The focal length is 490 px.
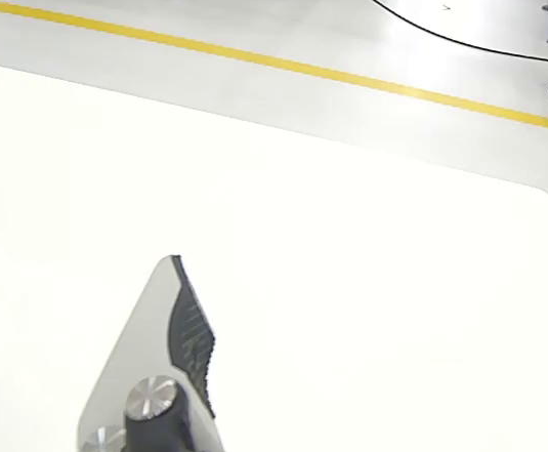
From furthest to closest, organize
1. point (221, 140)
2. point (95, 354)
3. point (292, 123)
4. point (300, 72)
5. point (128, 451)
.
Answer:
point (300, 72) > point (292, 123) > point (221, 140) > point (95, 354) > point (128, 451)

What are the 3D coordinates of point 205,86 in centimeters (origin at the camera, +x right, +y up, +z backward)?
(-26.5, 56.9, -210.2)

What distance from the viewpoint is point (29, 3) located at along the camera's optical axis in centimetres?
266.3

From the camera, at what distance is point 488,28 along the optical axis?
2704 mm

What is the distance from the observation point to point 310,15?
2696mm

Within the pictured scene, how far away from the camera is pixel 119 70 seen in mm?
2193

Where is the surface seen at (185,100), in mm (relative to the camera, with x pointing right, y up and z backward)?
(-324, 485, -2010)

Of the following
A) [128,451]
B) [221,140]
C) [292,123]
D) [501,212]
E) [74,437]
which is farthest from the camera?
[292,123]

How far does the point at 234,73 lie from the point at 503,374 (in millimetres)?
2061

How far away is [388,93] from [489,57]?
2.483ft

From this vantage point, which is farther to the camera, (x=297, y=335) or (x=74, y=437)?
(x=297, y=335)

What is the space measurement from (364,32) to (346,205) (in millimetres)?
2410

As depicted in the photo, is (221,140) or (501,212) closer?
(501,212)

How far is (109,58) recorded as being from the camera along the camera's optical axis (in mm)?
2264

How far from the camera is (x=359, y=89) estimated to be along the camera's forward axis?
6.940 feet

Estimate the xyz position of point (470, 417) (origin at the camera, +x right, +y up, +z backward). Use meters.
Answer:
(0.123, -0.122, -0.290)

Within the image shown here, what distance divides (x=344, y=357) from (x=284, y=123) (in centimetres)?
165.1

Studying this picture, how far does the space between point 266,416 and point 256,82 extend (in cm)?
197.6

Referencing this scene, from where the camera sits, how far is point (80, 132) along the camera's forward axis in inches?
19.98

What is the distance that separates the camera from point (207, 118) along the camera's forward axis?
0.529 meters

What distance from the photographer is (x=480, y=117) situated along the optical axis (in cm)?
197.3

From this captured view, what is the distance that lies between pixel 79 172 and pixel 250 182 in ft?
0.474

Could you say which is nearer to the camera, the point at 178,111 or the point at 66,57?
the point at 178,111
